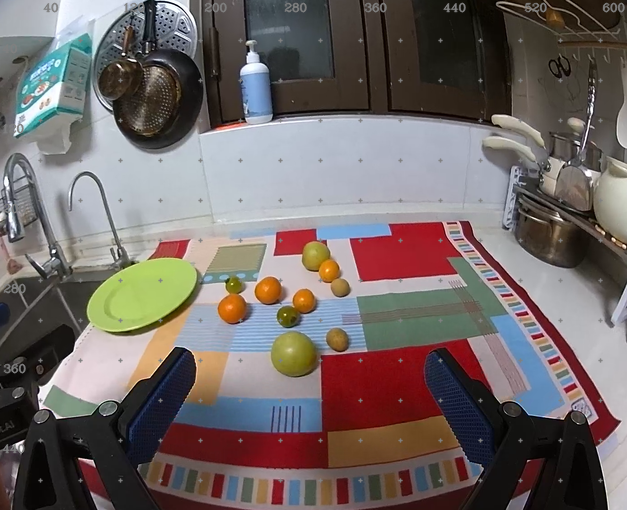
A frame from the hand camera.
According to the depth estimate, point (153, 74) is 40.6 centimeters from the camera.
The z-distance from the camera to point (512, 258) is 48.0 centimeters.
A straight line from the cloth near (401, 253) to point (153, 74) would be 61.9 centimeters long.
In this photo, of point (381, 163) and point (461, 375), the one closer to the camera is point (461, 375).
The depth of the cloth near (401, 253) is 51.3 centimeters.
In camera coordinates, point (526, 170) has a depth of 51.3 centimeters.
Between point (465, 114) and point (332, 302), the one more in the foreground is point (332, 302).
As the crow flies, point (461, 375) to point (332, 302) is 32.7 centimeters.
